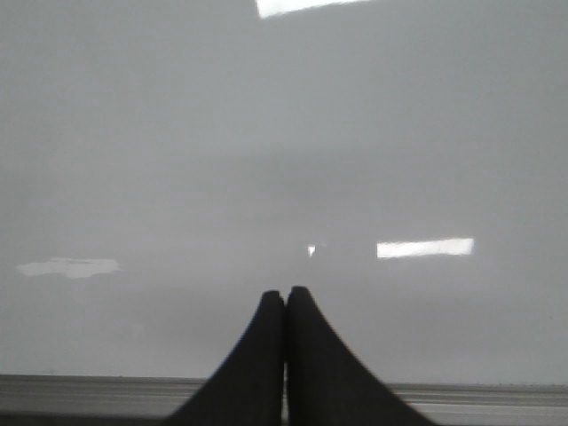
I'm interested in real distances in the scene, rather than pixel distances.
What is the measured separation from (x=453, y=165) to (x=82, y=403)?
0.23m

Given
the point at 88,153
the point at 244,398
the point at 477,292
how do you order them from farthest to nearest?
the point at 88,153 > the point at 477,292 > the point at 244,398

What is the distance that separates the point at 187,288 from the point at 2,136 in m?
0.13

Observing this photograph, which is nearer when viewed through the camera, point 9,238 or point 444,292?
point 444,292

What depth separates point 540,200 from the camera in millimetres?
202

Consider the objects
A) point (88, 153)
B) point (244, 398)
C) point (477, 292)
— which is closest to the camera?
point (244, 398)

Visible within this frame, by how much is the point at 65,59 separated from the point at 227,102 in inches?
3.64

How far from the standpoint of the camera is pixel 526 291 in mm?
205

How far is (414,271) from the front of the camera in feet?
0.69

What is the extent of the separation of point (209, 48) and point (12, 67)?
111 millimetres

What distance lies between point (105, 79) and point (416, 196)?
0.17 metres

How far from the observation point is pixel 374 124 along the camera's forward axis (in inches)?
8.30

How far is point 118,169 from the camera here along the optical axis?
0.23 meters

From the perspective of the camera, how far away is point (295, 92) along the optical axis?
8.50 inches

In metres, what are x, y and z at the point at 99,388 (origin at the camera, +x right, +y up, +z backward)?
(-0.099, -0.098, -0.232)

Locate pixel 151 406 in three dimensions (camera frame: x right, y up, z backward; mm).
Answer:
(-71, -105, -228)

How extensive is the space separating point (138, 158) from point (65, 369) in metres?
0.12

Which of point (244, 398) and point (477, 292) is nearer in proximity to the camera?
point (244, 398)

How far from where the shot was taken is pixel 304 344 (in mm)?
86

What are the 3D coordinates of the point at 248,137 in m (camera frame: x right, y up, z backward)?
(-0.020, 0.034, -0.219)

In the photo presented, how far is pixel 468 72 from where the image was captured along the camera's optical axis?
20.5cm

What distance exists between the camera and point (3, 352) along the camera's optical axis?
23.9 centimetres

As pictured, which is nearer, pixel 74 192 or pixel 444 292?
pixel 444 292
